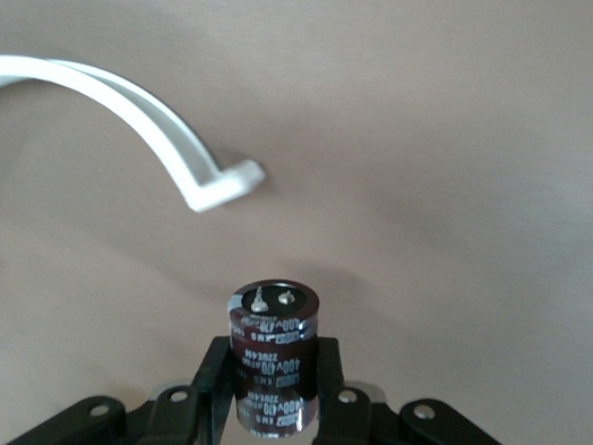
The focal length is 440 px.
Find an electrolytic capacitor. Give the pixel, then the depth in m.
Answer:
(273, 348), 0.136 m

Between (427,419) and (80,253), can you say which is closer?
(427,419)

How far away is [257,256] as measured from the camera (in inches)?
8.07

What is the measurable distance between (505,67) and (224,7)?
11.5 centimetres

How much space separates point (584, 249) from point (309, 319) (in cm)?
13.4

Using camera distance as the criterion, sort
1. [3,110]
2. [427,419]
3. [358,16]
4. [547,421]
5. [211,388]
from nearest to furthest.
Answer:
[427,419]
[211,388]
[358,16]
[3,110]
[547,421]

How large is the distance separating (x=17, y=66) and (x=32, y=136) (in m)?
0.041

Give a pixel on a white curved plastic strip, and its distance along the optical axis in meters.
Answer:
(151, 123), 0.166 meters

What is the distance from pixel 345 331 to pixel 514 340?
0.261 ft

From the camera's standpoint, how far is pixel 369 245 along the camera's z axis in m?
0.199

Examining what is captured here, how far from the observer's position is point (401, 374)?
0.711ft

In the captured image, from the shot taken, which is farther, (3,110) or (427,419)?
(3,110)

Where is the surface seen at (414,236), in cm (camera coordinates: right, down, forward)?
(5.3, 0.6, 19.5)

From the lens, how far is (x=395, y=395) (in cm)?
22.1

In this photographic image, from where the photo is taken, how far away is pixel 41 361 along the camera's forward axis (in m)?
0.235

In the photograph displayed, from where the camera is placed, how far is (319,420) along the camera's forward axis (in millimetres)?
111

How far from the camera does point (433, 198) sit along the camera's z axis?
190 millimetres

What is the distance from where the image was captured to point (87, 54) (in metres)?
0.185

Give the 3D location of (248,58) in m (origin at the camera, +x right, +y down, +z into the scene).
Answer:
(-0.020, -0.068, 0.179)
